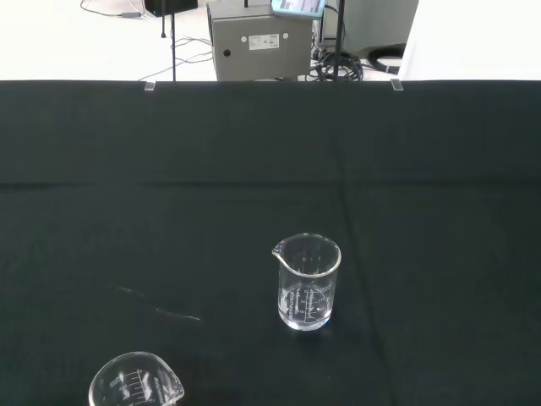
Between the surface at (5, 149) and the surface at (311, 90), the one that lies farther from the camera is the surface at (311, 90).
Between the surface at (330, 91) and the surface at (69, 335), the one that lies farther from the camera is the surface at (330, 91).
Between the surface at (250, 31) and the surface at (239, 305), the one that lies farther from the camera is the surface at (250, 31).
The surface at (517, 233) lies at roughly 28.7 inches from the camera.
